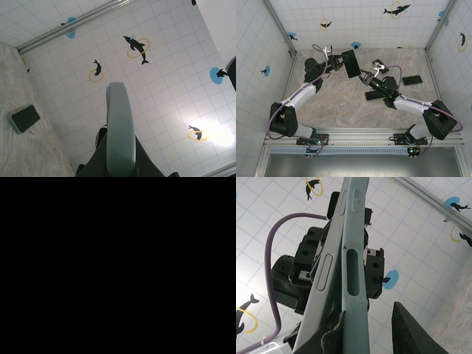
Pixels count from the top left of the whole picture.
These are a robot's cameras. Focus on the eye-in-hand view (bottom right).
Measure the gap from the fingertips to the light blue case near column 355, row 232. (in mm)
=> ~45 mm
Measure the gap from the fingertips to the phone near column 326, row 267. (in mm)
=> ~35 mm
